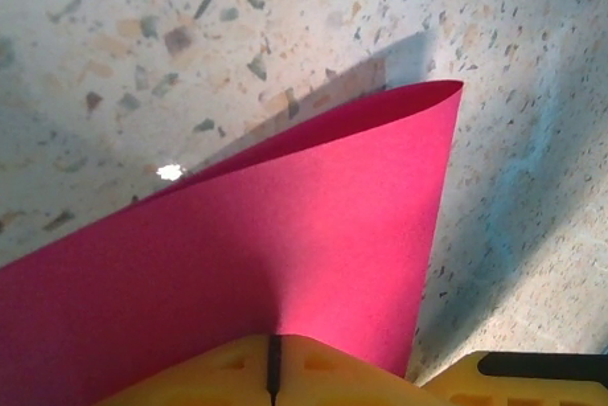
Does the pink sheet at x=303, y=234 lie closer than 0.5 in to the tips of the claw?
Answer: no
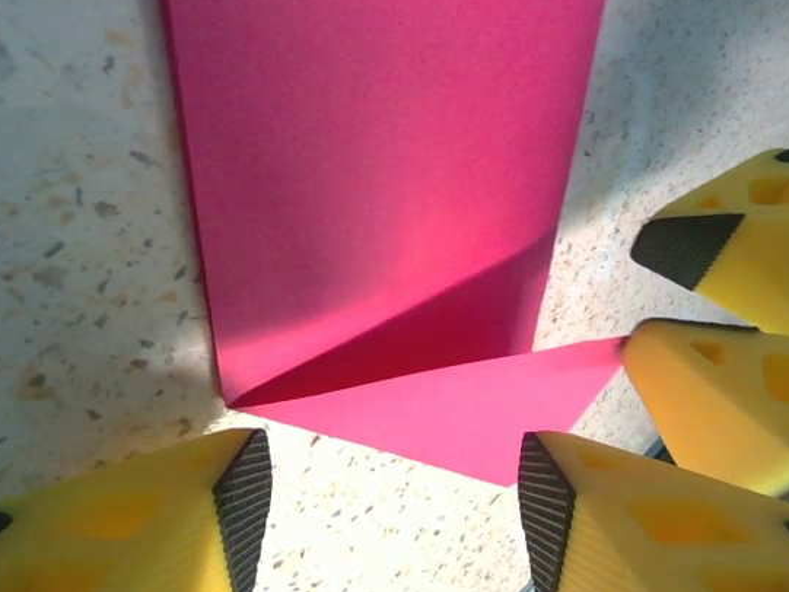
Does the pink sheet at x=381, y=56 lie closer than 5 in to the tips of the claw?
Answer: yes
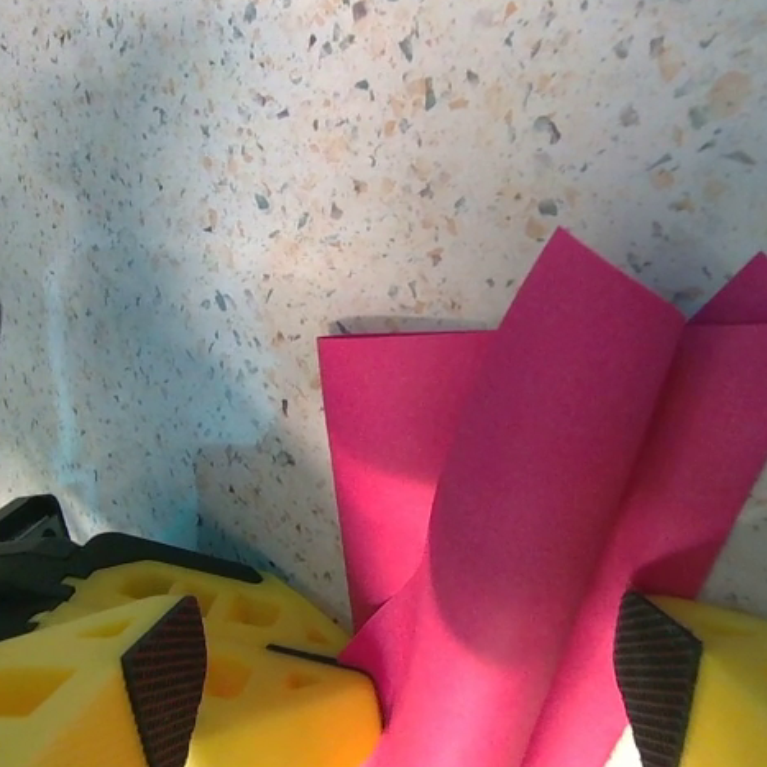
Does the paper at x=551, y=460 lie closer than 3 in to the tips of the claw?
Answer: yes
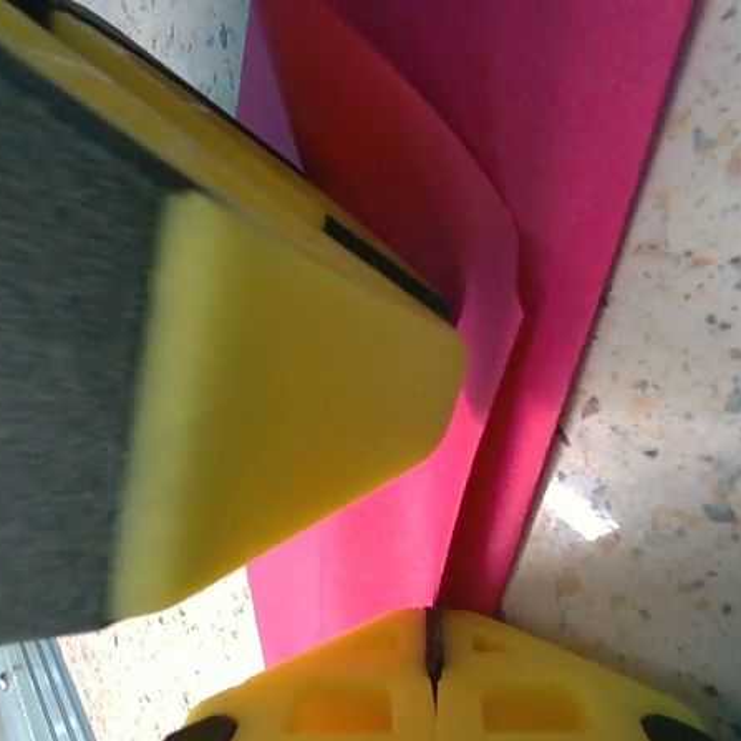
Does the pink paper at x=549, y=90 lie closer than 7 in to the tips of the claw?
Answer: yes
